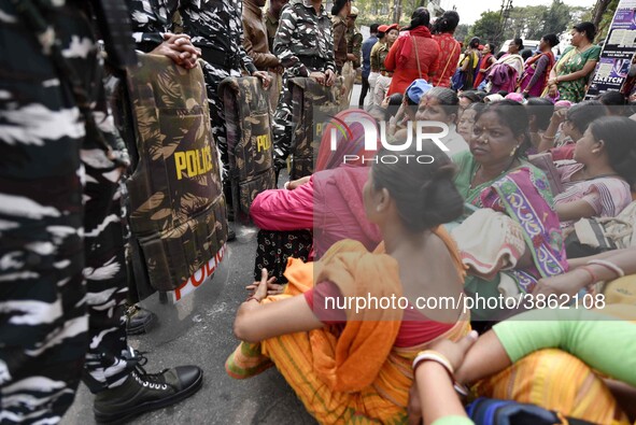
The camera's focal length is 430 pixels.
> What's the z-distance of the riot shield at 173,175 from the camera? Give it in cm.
roughly 143.2 cm
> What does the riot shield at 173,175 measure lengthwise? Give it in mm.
roughly 761 mm
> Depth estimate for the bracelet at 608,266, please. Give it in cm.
roughly 127.9 cm
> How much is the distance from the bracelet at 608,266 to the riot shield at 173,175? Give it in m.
roughly 1.373 m
